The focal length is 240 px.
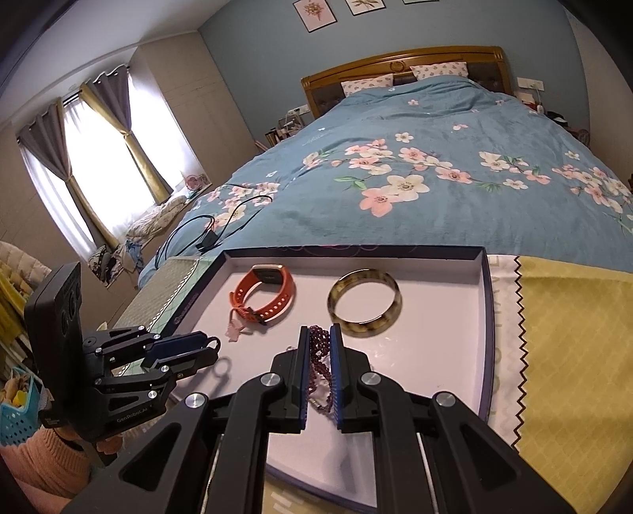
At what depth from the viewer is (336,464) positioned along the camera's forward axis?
118 millimetres

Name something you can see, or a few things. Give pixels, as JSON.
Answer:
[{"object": "amber bangle", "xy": [364, 303]}]

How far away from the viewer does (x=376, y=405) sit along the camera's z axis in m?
0.070

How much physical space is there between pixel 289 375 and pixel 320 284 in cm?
15.8

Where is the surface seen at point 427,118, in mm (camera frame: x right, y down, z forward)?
(490, -693, 838)

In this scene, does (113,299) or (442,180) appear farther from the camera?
(113,299)

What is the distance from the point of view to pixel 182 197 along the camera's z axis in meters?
2.034

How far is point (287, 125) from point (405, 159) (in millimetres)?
2091

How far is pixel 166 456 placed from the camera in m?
0.045

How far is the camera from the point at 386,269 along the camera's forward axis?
0.691ft

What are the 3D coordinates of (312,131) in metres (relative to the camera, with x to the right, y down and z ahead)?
(-0.030, -0.835, 1.255)

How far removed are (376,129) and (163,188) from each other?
2251 mm

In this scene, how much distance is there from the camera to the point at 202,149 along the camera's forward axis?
2.061 m

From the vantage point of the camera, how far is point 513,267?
15.6 cm

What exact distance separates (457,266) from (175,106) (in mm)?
2691

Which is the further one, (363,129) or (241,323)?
(363,129)

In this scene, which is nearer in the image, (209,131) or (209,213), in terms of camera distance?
(209,213)

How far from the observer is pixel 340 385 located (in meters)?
0.076
